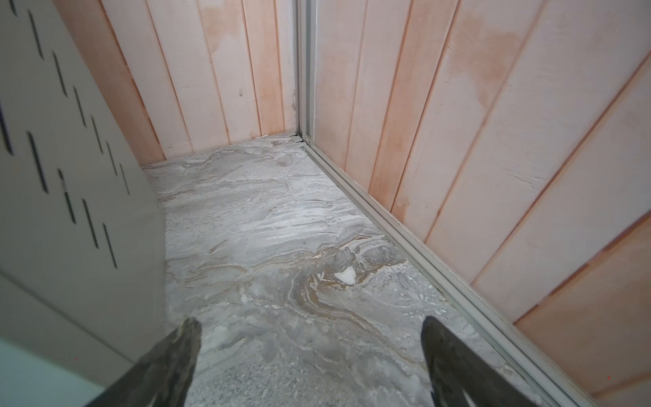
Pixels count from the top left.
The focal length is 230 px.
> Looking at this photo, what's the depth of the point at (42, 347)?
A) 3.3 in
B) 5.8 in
A) 3.3 in
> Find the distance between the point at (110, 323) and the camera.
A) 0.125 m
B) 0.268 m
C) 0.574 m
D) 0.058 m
A) 0.125 m
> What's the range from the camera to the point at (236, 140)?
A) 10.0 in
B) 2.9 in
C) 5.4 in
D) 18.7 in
D) 18.7 in
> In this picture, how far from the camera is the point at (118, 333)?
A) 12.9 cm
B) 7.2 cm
A) 12.9 cm
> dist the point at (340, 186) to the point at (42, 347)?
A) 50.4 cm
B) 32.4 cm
B) 32.4 cm
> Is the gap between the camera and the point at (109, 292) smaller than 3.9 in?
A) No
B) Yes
A) No
